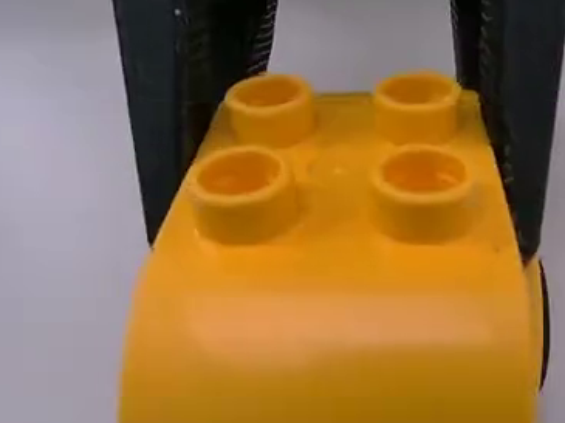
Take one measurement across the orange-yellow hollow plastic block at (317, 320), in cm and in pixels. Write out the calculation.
Actual span ≈ 3.3 cm
Endpoints: (134, 314), (531, 327)
Span in the image = √((531 − 134)² + (327 − 314)²) = 397 px
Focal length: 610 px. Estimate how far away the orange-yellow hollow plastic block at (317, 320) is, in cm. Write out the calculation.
Depth = focal length × actual span ÷ span in the image = 610 × 3.3 ÷ 397 = 5.1 cm
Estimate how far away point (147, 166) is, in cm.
7.0
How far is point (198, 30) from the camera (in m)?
0.07
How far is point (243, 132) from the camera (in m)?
0.07
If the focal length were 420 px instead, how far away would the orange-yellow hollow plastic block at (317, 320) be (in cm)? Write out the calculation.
Depth = focal length × actual span ÷ span in the image = 420 × 3.3 ÷ 397 = 3.5 cm
